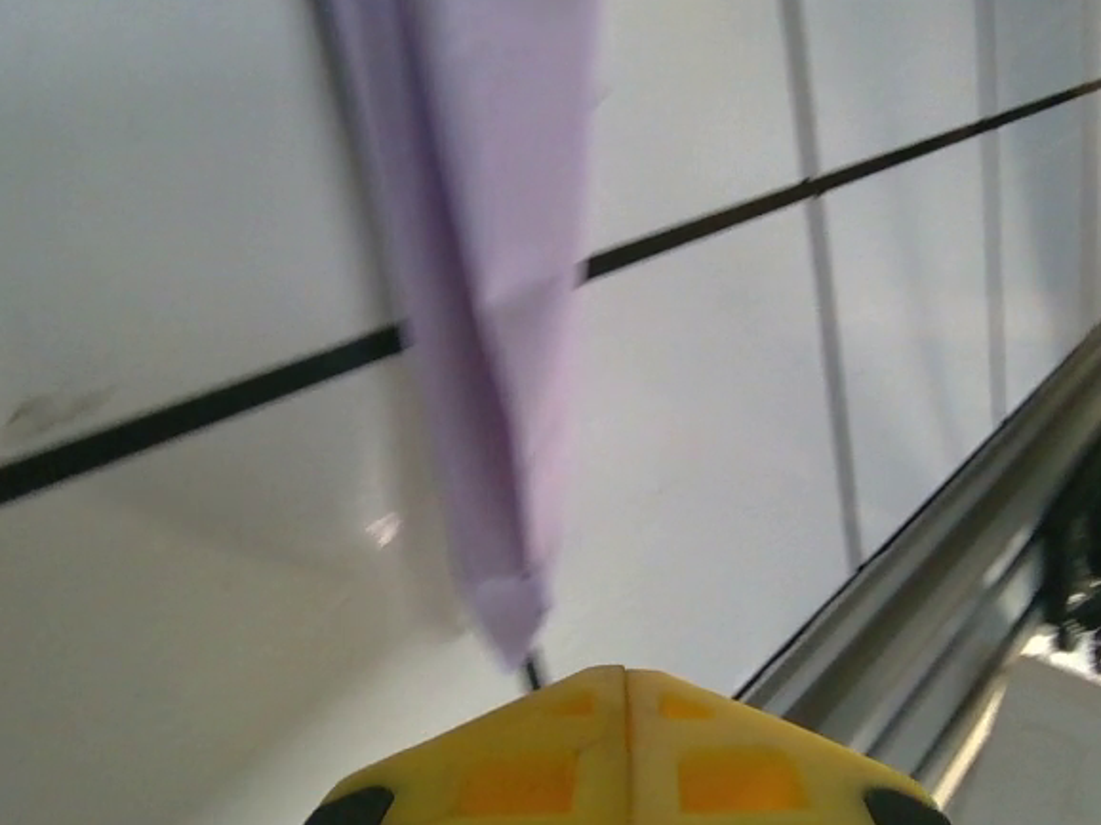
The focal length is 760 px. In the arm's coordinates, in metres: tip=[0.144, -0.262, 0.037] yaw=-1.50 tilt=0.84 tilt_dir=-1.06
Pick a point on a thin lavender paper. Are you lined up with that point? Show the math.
Thin lavender paper: at (467, 65)
Going straight down, the gripper lands at: (476, 637)
Offset right in the picture ≈ 0.001 m
Offset up in the picture ≈ 0.083 m
Picture right, in the arm's axes = (cos(yaw), sin(yaw)) = (cos(-1.50), sin(-1.50)) = (0.071, -0.997)
Picture up, in the arm's axes = (-sin(yaw), cos(yaw)) = (0.997, 0.071)
Move = offset right · picture right + offset up · picture up = 0.001 · (0.071, -0.997) + 0.083 · (0.997, 0.071) = (0.083, 0.005) m
New position = tip + move = (0.144, -0.262) + (0.083, 0.005) = (0.227, -0.257) m
Length of the move = √(0.083² + 0.005²) = 0.083 m
Lined up (within 0.02 m)? 0.083 ≥ 0.02, so no
